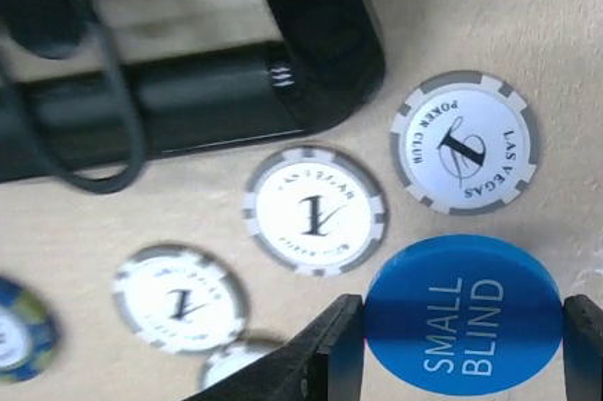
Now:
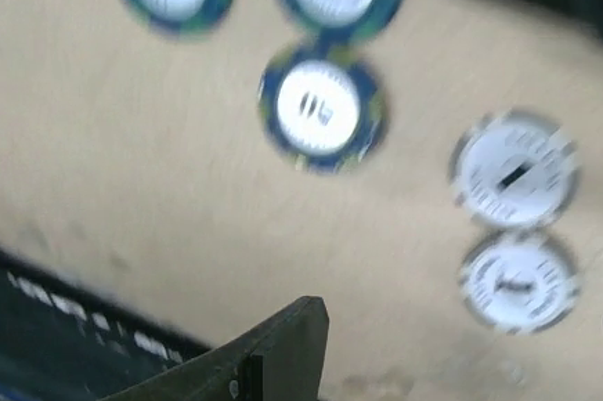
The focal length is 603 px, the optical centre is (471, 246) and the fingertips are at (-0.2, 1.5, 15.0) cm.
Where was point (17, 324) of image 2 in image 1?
out of view
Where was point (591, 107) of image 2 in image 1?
[197, 214]
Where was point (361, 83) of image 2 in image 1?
out of view
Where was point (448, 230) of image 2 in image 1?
[173, 371]
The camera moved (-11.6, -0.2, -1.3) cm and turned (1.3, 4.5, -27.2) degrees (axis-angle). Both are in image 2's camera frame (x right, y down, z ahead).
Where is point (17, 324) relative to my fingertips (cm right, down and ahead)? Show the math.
Match in image 1: out of view, so can't triangulate
Depth by eye ~ 24.7 cm
Right of the camera ~ -18.9 cm
Down from the camera ~ 3.2 cm
Offset = (right, down, depth) - fingertips = (-18.9, 3.2, 24.7) - (-0.2, 1.5, 15.0) = (-18.7, 1.7, 9.7) cm
Would closing now pinch that exact spot? no
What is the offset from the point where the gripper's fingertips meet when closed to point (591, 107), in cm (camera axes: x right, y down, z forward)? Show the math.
Match in image 1: (197, 214)
Lens distortion: small
With the camera's turn undone = (197, 214) rotated by (-1.3, -4.5, 27.2) degrees = (184, 89)
Disparity in x = 184 - 591 = -407 px
Pixels from centre = 184 - 471 = -287 px
Depth = (focal length * move right - pixels from centre * move ahead) / disparity = (603 * (-11.6) - (-287) * (-1.3)) / (-407) = (-6994.8 - 373.1) / (-407) = -7367.9 / (-407) = 18.1 cm
Right of the camera = (x - centre x) * depth / focal length = (591 - 471) * 18.1 / 603 = 3.6 cm
Down from the camera = (y - centre y) * depth / focal length = (107 - 246) * 18.1 / 603 = -4.2 cm
Offset = (right, down, depth) - fingertips = (3.6, -4.2, 18.1) - (-0.2, 1.5, 15.0) = (3.8, -5.7, 3.1) cm
Would closing now pinch that exact spot? no
